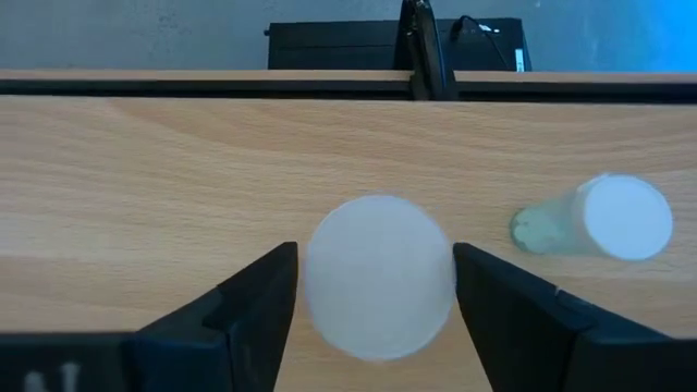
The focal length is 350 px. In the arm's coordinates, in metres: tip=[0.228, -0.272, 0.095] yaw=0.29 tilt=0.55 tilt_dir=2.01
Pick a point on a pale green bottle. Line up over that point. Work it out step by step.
Pale green bottle: at (595, 222)
Going straight down, the gripper lands at: (382, 255)
Gap right in the picture ~ 0.066 m
Gap up in the picture ~ 0.010 m
Picture right, in the arm's axes = (cos(yaw), sin(yaw)) = (cos(0.29), sin(0.29)) = (0.958, 0.286)
Picture up, in the arm's axes = (-sin(yaw), cos(yaw)) = (-0.286, 0.958)
Move = gap right * picture right + gap up * picture up = 0.066 * (0.958, 0.286) + 0.010 * (-0.286, 0.958) = (0.060, 0.028) m
Target = tip + move = (0.228, -0.272) + (0.060, 0.028) = (0.288, -0.244) m
Distance to move = sqrt(0.060**2 + 0.028**2) = 0.066 m
Lined up before the move (within 0.02 m)? 0.066 >= 0.02, so no
